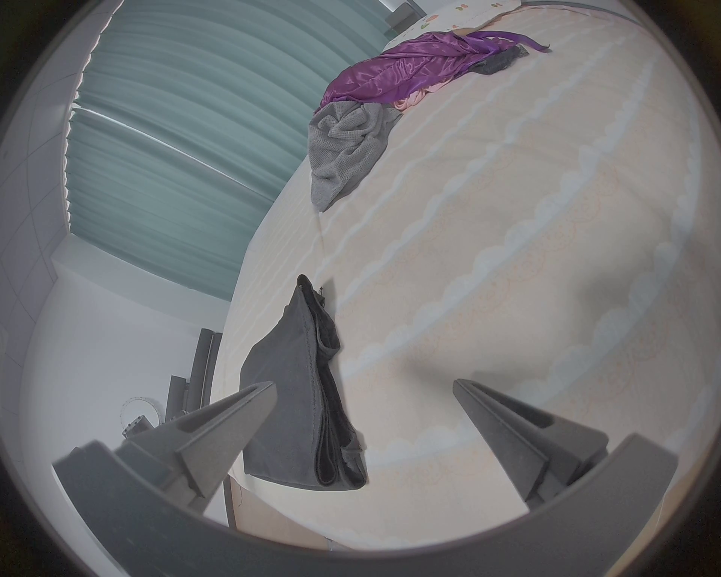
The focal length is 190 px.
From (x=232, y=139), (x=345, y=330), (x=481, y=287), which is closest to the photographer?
(x=481, y=287)

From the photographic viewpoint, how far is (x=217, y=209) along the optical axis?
4.711 ft

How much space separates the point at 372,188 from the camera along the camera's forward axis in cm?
25.1

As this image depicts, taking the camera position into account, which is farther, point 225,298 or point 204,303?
point 225,298

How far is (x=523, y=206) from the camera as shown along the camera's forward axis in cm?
10.1

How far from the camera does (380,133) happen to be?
0.918 ft

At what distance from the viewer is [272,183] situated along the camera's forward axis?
140.8cm

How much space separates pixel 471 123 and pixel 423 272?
183mm

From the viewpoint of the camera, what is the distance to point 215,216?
4.889ft

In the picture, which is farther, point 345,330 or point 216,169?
point 216,169

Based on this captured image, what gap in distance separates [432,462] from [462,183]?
20.9cm

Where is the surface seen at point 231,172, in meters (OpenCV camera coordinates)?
(-1.025, -0.922, 1.239)

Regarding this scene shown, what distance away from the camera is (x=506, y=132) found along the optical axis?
0.121 metres

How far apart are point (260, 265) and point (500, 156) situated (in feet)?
2.357

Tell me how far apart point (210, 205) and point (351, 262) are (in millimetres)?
1903

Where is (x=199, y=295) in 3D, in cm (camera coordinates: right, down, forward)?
(-205.4, 8.3, 206.1)

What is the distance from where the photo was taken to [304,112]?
3.442ft

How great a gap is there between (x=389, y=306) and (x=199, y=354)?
257.4 cm

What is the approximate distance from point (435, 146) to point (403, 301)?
0.604 feet

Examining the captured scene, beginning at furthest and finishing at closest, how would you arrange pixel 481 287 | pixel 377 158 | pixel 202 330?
1. pixel 202 330
2. pixel 377 158
3. pixel 481 287

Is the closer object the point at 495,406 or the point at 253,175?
the point at 495,406

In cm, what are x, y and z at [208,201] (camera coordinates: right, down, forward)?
(-134.1, -76.6, 136.3)

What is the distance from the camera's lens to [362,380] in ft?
0.507
